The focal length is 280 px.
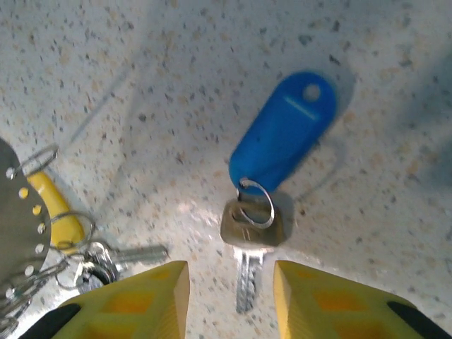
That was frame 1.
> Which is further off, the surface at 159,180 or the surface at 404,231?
the surface at 159,180
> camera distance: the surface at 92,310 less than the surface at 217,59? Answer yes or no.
yes
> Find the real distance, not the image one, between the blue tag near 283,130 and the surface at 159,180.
approx. 5.8 cm
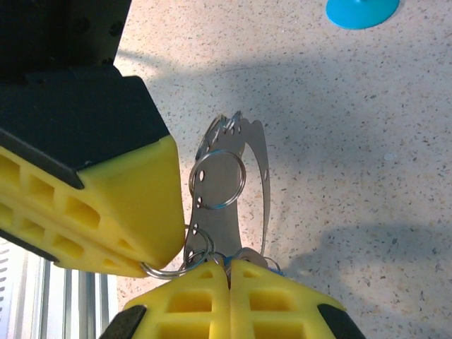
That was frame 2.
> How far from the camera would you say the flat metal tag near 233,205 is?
approx. 13.3 cm
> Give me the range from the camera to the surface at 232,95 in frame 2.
approx. 31.7 cm
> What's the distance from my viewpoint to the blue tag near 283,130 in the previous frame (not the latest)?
approx. 9.7 cm
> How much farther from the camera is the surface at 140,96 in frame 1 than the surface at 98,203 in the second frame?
4.5 cm
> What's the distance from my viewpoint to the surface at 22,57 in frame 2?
approx. 8.6 cm
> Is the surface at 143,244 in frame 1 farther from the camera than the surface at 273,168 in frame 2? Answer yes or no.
no
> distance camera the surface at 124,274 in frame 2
approx. 8.9 cm
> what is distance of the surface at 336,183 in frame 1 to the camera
approx. 9.8 cm
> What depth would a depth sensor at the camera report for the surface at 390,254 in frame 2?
approx. 21.2 cm
